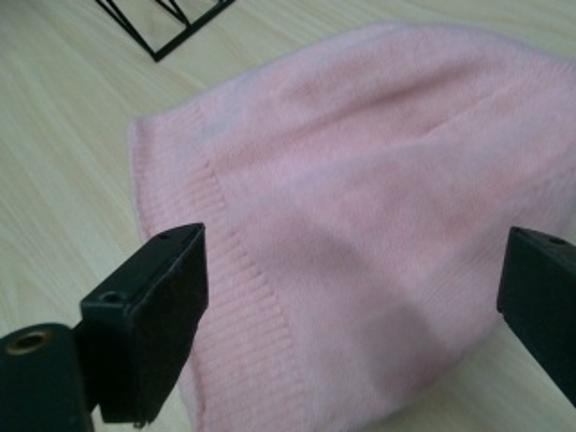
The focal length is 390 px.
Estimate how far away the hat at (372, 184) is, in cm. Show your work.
Physical span ~ 15.6 cm
Endpoints: (336, 41), (424, 386)
Span in the image = sqrt((424 - 336)**2 + (386 - 41)**2) = 356 px
Distance from the camera = focal length * physical span / span in the image = 390 * 15.6 / 356 = 17.1 cm
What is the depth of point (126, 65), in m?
0.281
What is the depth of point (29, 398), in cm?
4.9
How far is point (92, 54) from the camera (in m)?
0.296
